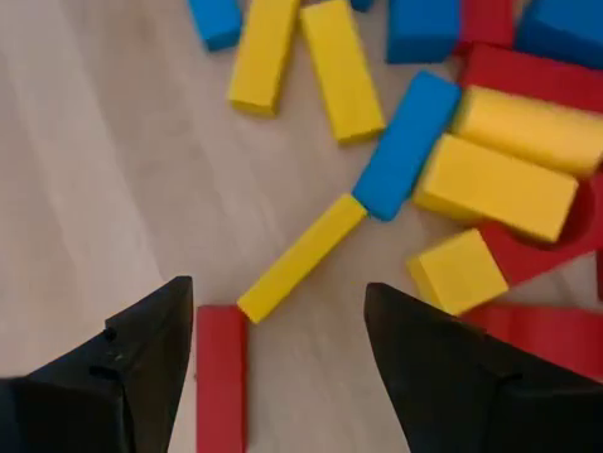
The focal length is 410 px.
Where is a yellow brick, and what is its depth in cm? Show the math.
Position in the image: (265, 44)
Edges: (239, 48), (287, 59)
Size in the image = √((287 − 239)² + (59 − 48)²) = 49 px
True size ≈ 2.7 cm
Distance = focal length × true size / size in the image = 410 × 2.7 / 49 = 22.6 cm
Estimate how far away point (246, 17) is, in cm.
23.7
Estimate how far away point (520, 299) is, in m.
0.20
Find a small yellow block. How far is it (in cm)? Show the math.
Position in the image: (554, 135)
Edges: (524, 158), (540, 101)
Size in the image = √((540 − 524)² + (158 − 101)²) = 59 px
True size ≈ 2.8 cm
Distance = focal length × true size / size in the image = 410 × 2.8 / 59 = 19.5 cm
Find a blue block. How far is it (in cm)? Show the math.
Position in the image: (424, 112)
Edges: (370, 212), (442, 79)
Size in the image = √((442 − 370)² + (212 − 79)²) = 151 px
True size ≈ 7.7 cm
Distance = focal length × true size / size in the image = 410 × 7.7 / 151 = 20.9 cm
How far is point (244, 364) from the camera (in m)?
0.21
